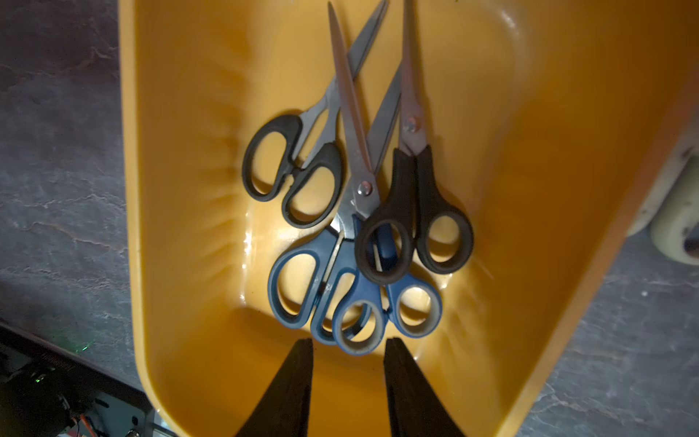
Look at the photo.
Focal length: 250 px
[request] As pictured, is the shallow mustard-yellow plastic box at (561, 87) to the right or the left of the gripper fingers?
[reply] Right.
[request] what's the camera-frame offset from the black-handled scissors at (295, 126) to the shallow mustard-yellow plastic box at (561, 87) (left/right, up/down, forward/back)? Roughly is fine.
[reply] Right: 11 cm, then up: 0 cm, then back: 4 cm.
